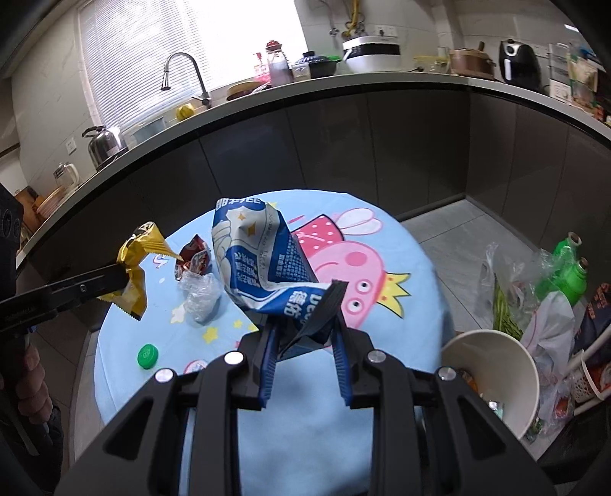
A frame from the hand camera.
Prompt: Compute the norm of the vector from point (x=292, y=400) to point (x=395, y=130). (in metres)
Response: 1.064 metres or so.

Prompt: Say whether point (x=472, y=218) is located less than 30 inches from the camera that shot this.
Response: no

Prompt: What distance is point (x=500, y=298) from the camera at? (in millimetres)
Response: It's roughly 673 millimetres from the lens.

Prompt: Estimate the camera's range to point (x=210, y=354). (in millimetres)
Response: It's 237 millimetres away.

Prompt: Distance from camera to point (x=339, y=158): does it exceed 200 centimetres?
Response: no

